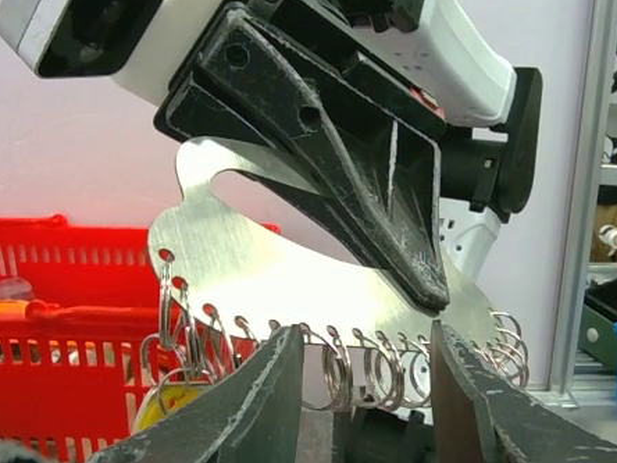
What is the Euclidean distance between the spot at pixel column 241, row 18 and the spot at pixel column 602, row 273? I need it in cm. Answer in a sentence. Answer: As the crow flies, the spot at pixel column 241, row 18 to the spot at pixel column 602, row 273 is 121.0 centimetres.
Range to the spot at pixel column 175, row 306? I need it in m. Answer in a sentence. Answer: Measured from the camera, the spot at pixel column 175, row 306 is 0.149 metres away.
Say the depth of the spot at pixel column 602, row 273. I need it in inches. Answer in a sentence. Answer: The camera sees the spot at pixel column 602, row 273 at a depth of 48.0 inches.
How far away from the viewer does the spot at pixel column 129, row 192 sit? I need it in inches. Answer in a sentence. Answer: The spot at pixel column 129, row 192 lies at roughly 31.9 inches from the camera.
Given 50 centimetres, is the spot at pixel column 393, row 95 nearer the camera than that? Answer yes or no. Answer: yes
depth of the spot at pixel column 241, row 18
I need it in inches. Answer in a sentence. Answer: From the viewpoint of this photo, the spot at pixel column 241, row 18 is 8.3 inches away.
